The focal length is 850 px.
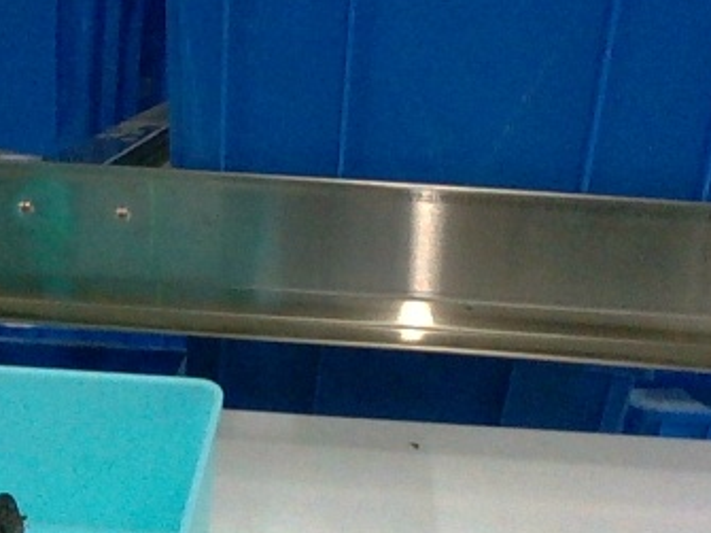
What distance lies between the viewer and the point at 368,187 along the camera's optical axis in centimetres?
47.4

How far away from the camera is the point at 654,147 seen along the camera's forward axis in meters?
0.48

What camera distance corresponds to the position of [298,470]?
0.52 meters

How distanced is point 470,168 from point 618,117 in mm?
82

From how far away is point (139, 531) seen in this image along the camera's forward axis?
45.4 cm

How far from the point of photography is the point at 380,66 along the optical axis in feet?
1.53

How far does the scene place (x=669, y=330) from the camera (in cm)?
51.1

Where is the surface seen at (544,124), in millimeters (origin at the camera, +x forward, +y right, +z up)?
(477, 102, 76)

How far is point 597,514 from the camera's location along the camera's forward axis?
0.51 meters

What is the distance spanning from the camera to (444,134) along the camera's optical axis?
0.48m

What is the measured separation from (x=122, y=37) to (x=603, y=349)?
418 mm

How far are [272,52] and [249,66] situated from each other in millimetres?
15

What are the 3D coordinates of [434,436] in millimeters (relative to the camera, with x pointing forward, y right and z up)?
(567, 52, -113)

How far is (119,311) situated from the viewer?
1.653ft

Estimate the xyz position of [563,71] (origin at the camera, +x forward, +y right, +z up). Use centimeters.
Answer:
(46.7, 10.9, 10.2)

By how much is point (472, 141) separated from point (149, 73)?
1.128ft

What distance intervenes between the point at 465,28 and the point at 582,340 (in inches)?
7.57

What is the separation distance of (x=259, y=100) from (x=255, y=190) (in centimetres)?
4.8
